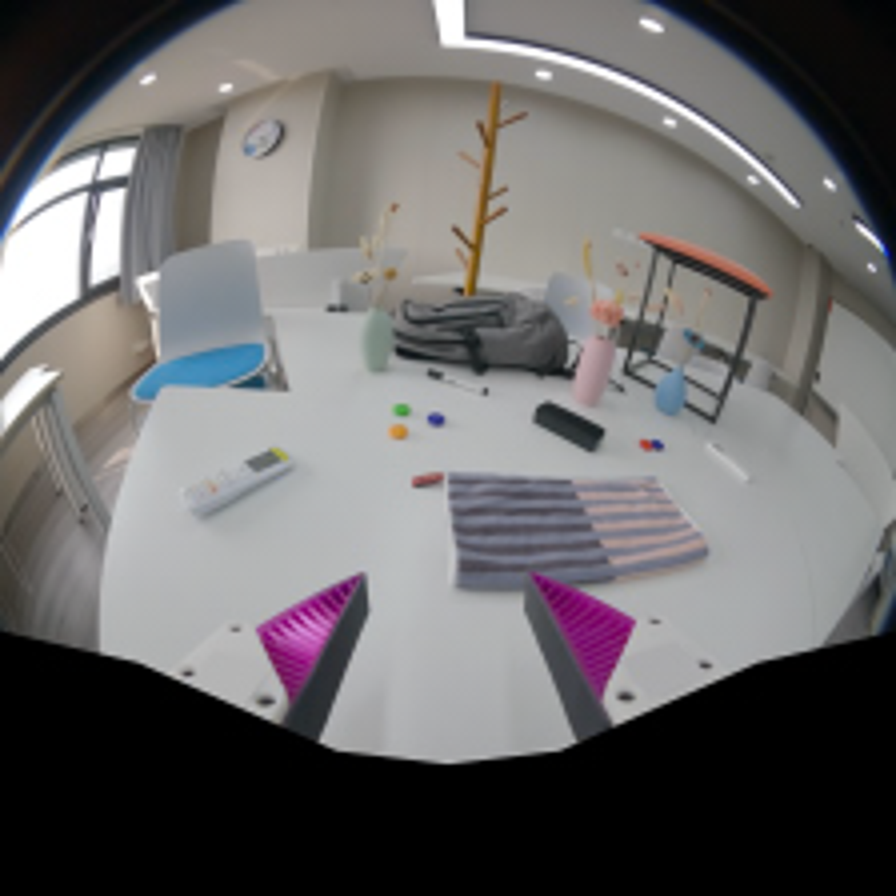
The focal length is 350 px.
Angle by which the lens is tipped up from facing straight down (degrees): 56
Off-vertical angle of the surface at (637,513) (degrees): 87
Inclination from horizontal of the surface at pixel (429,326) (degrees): 37
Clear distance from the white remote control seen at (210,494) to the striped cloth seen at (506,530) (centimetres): 21.3
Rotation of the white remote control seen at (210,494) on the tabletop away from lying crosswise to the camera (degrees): 54
